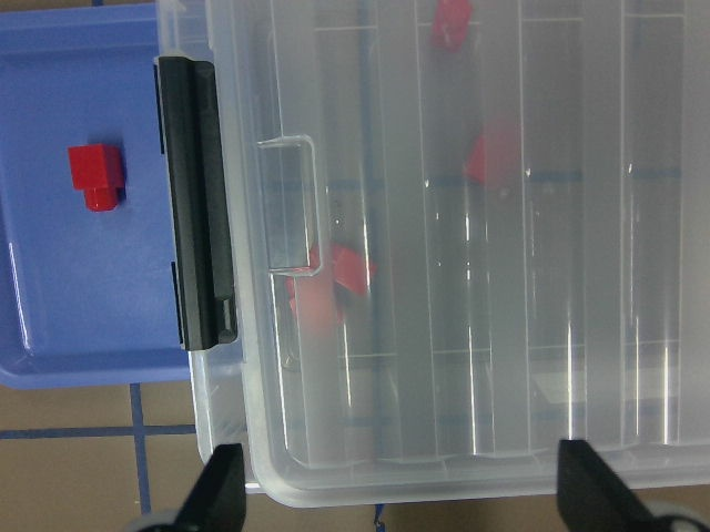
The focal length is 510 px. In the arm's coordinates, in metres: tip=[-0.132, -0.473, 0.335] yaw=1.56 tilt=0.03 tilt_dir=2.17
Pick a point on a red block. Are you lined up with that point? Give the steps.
Red block: pixel (94, 163)
Where the gripper would land: (366, 293)
Gap right in the picture ≈ -0.236 m
Gap up in the picture ≈ 0.124 m
Picture right, in the arm's axes = (cos(yaw), sin(yaw)) = (cos(1.56), sin(1.56)) = (0.011, 1.000)
Picture up, in the arm's axes = (-sin(yaw), cos(yaw)) = (-1.000, 0.011)
Move = gap right × picture right + gap up × picture up = -0.236 × (0.011, 1.000) + 0.124 × (-1.000, 0.011) = (-0.127, -0.235) m
Goal = tip + move = (-0.132, -0.473) + (-0.127, -0.235) = (-0.259, -0.708) m
Length of the move = √((-0.127)² + (-0.235)²) = 0.267 m
Lined up (within 0.02 m)? 0.267 ≥ 0.02, so no
